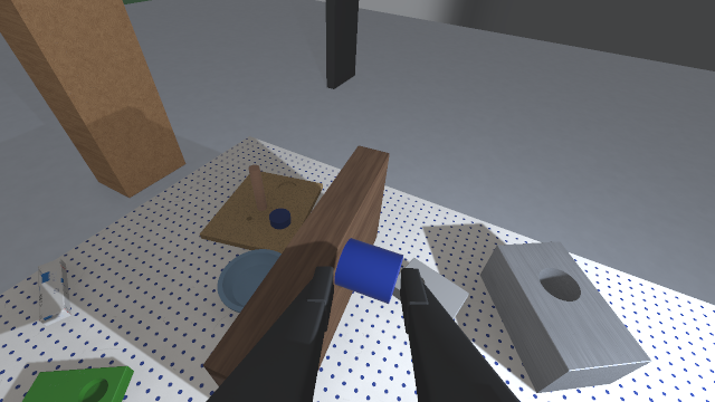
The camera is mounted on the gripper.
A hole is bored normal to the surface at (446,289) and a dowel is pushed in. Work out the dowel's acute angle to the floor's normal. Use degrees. 0 degrees.
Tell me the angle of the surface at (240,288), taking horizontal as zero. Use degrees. 0 degrees.
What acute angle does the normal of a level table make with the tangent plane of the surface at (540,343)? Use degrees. 0 degrees.
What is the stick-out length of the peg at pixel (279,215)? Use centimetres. 1 cm.
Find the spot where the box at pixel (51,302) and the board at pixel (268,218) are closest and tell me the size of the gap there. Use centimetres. 12 cm.
